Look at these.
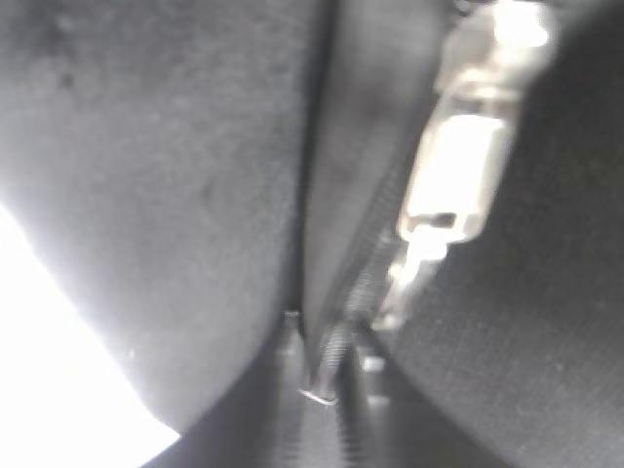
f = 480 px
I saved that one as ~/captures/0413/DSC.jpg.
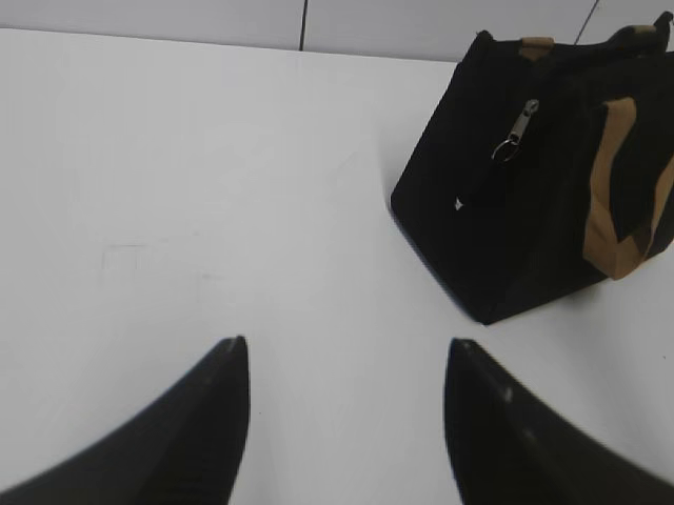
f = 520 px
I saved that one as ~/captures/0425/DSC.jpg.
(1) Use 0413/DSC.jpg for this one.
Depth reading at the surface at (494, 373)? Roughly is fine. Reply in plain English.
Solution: 13 centimeters or so.
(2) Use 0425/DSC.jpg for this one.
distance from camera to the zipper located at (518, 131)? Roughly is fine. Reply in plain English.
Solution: That's 34 centimeters.
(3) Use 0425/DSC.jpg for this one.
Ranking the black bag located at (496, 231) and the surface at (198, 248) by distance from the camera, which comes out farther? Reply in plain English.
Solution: I think the surface at (198, 248).
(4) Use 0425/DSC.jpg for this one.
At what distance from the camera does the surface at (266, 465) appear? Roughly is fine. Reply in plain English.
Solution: It's about 34 centimeters away.
